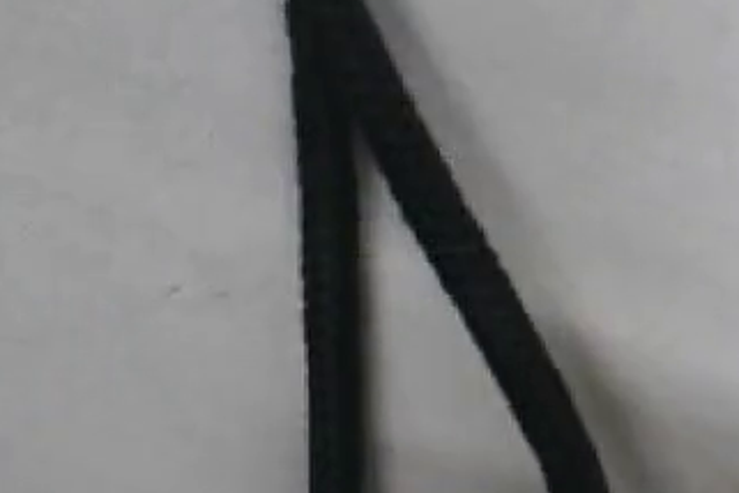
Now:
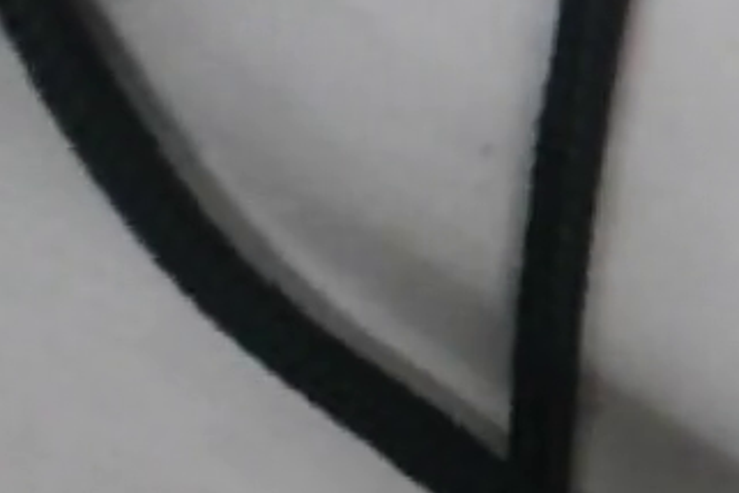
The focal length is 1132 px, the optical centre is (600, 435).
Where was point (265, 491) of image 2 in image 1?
out of view
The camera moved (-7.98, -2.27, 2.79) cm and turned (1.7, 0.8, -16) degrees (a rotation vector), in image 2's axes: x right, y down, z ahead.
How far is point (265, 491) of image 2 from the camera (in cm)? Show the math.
Same point in image 1: out of view, so can't triangulate
Estimated depth ≈ 11.4 cm
